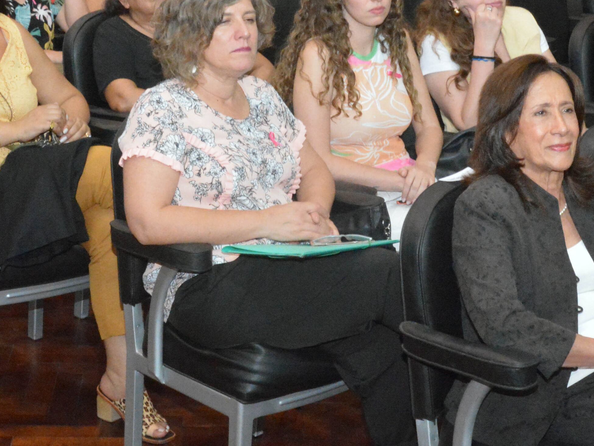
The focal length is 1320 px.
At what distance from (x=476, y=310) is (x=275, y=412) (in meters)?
0.67

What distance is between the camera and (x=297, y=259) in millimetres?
2781

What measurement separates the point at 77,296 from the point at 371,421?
1.66 metres

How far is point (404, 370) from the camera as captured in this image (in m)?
2.75

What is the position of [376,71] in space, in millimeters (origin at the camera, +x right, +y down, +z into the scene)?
(219, -417, 3622)

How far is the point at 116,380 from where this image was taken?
3.37 metres

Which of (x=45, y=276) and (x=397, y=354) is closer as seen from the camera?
(x=397, y=354)

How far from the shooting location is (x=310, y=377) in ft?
9.12

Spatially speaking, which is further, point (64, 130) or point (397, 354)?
point (64, 130)

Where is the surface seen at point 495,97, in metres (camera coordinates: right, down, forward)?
(0.38, -0.24, 2.52)

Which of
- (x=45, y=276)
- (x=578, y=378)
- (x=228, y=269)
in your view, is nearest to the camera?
(x=578, y=378)

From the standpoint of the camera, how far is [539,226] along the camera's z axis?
96.2 inches

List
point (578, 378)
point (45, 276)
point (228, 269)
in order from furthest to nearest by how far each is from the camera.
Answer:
point (45, 276) → point (228, 269) → point (578, 378)

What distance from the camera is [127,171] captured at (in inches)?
112

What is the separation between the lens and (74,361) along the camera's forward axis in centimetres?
381

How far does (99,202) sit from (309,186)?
1.78 ft

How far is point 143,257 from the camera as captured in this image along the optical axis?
2809 mm

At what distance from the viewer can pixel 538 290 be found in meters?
2.40

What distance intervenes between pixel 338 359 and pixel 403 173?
0.88 meters

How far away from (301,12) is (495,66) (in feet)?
1.97

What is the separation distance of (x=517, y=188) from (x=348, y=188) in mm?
1062

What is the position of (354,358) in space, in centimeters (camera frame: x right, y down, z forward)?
(12, 28, 272)

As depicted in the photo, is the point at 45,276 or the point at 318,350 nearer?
the point at 318,350
